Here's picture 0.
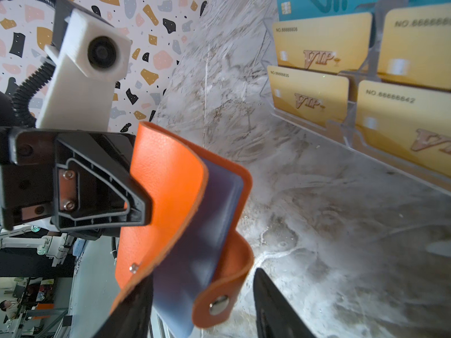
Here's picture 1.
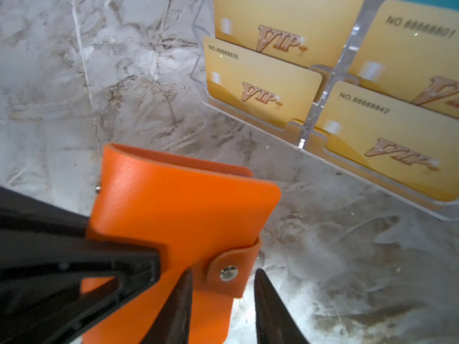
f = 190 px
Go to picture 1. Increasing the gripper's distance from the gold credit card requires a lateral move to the left.
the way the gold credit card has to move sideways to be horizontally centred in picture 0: left.
